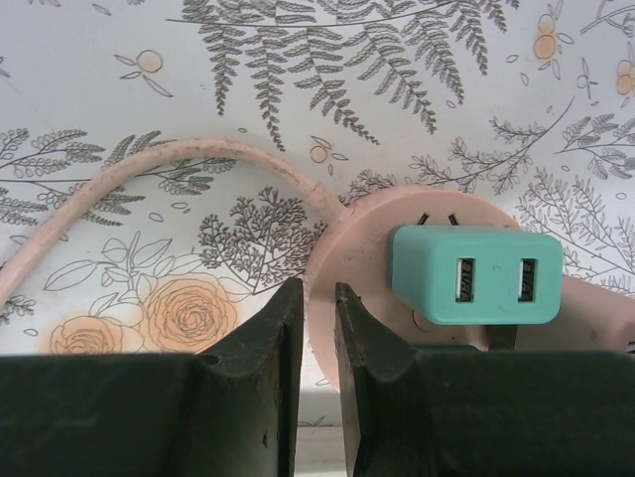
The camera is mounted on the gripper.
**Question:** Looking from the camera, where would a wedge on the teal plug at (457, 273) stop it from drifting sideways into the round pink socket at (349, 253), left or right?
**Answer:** left

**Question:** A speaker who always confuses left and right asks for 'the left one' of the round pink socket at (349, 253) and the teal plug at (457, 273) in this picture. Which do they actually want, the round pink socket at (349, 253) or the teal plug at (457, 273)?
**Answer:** the teal plug

